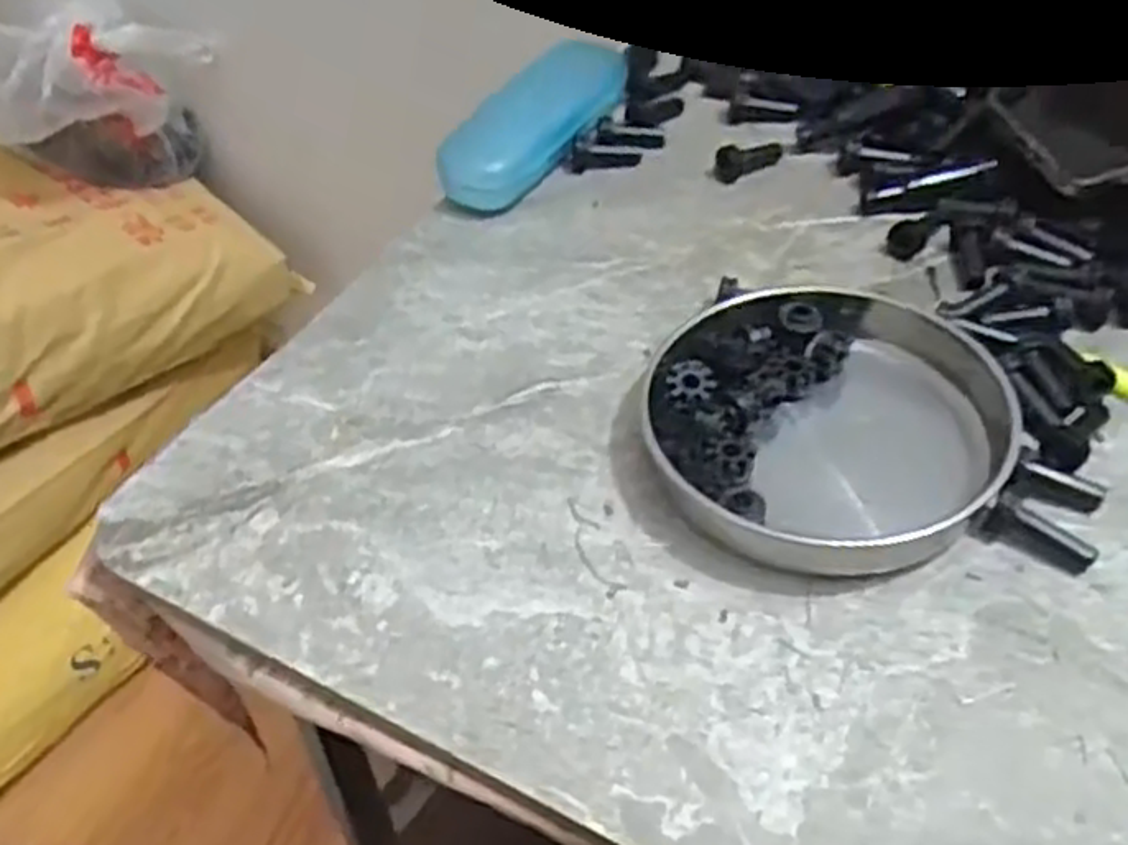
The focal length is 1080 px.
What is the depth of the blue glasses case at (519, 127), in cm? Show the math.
Opposite edges: (450, 202), (612, 47)
True size ≈ 12.3 cm
Size in pixels = √((612 - 450)² + (202 - 47)²) = 224 px
Distance = focal length × true size / size in pixels = 1080 × 12.3 / 224 = 59.3 cm
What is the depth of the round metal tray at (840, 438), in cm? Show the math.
Opposite edges: (639, 431), (1022, 431)
True size ≈ 15.2 cm
Size in pixels = 1022 - 639 = 383 px
Distance = focal length × true size / size in pixels = 1080 × 15.2 / 383 = 42.9 cm
